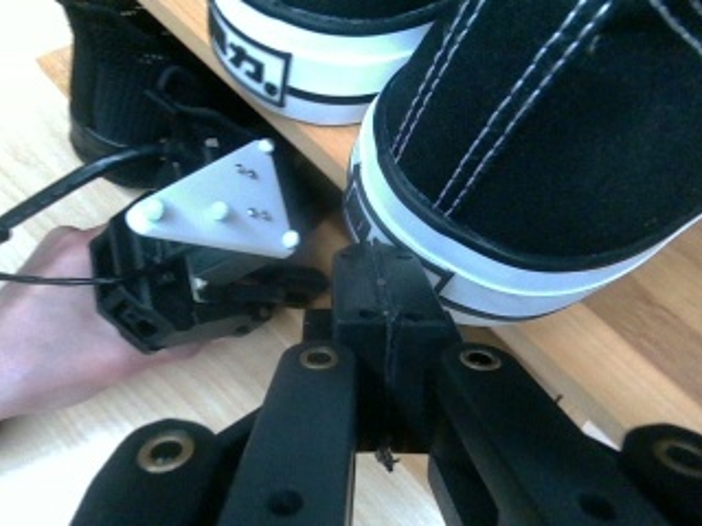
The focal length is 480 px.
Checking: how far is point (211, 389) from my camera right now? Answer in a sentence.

The distance from the camera to point (211, 389) comes out to 28.3 cm.

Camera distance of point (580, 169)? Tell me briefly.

Point (580, 169) has a depth from the camera of 9.5 cm.

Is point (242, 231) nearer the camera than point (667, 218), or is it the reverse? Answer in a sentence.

Of point (667, 218) and point (242, 231), the one nearer the lens is point (667, 218).

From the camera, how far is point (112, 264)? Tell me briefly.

The z-distance from the camera to point (112, 264) is 19.6 cm.

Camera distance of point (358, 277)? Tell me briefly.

Point (358, 277) is at a depth of 9.6 cm.

